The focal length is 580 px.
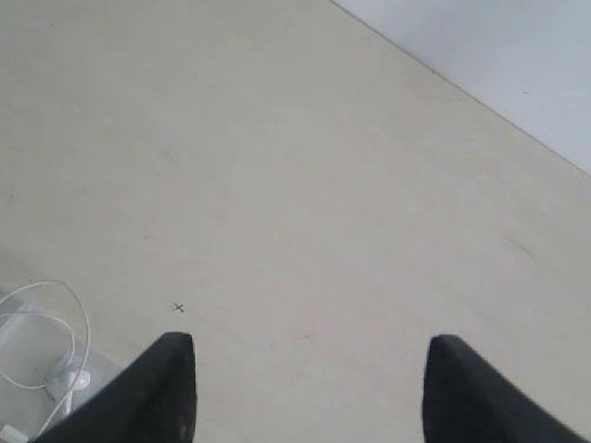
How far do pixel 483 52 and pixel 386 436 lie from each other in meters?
0.386

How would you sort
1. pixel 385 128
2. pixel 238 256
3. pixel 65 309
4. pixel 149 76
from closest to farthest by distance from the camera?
pixel 65 309, pixel 238 256, pixel 149 76, pixel 385 128

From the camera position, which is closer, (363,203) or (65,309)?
(65,309)

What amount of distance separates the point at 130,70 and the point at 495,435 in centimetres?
51.1

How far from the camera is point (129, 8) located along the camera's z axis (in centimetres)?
55.8

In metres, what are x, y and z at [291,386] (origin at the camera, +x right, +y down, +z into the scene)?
(-0.003, 0.130, 0.463)

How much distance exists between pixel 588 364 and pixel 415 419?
0.644 ft

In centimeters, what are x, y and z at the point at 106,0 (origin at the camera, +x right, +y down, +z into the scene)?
(-17.7, -20.7, 55.3)

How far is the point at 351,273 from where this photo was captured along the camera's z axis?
518 mm

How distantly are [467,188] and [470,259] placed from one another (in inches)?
3.11

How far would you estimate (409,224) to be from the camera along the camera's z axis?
0.558m

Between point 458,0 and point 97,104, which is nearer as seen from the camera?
point 97,104

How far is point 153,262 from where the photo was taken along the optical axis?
1.539 ft

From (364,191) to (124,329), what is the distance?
0.250 metres

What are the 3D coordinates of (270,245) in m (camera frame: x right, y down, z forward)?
(-0.021, 0.021, 0.505)

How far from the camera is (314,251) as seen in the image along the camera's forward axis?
0.515m

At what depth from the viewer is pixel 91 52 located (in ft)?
1.730

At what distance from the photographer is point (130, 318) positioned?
447 mm

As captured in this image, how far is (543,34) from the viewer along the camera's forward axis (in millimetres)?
549

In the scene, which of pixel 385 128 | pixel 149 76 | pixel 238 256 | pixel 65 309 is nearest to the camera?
pixel 65 309

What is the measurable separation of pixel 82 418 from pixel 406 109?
0.569 metres

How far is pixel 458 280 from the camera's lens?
1.803 feet

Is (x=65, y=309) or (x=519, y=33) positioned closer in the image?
(x=65, y=309)
